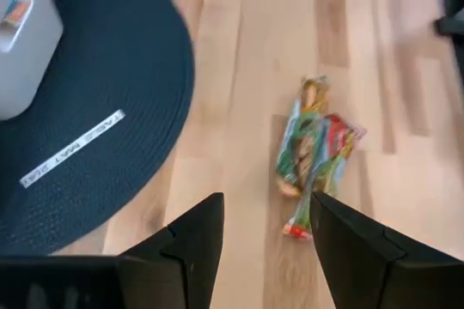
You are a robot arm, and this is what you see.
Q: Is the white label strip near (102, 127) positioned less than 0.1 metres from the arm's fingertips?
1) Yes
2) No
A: 2
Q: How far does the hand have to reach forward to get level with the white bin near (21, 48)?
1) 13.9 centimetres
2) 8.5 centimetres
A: 1
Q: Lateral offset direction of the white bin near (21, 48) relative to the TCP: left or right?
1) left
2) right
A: 1
